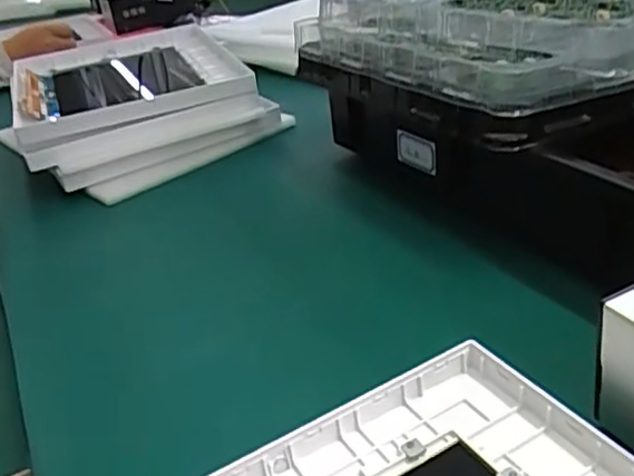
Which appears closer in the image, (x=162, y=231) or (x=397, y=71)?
(x=397, y=71)

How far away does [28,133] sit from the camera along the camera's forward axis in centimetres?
77.0

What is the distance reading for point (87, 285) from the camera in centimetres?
86.9

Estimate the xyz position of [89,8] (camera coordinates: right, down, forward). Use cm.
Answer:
(-63.0, -63.8, 193.8)

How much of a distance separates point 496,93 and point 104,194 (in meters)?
0.45

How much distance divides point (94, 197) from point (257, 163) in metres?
0.19

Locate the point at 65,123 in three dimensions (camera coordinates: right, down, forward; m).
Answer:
(-0.274, -0.125, 0.766)

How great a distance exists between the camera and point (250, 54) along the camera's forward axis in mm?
1169

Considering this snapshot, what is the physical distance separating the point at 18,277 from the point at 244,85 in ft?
1.22

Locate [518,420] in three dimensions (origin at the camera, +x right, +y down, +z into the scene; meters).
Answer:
(0.103, 0.093, 0.357)

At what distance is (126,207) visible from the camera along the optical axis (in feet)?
2.52

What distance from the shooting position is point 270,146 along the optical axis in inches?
33.04

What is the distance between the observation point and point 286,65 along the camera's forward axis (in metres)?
1.12

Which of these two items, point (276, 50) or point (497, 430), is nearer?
point (497, 430)

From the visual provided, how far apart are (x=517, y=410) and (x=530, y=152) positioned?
0.606ft

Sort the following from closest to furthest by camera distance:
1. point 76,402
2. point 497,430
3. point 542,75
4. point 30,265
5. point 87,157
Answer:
point 497,430, point 542,75, point 87,157, point 30,265, point 76,402

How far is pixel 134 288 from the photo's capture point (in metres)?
0.87

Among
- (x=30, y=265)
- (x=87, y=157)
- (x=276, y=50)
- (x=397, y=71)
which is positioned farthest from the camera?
(x=276, y=50)

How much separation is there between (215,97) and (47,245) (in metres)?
0.27

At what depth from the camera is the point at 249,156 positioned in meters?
0.83

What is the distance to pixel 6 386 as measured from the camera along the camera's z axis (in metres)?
0.68

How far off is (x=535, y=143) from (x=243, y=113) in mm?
432
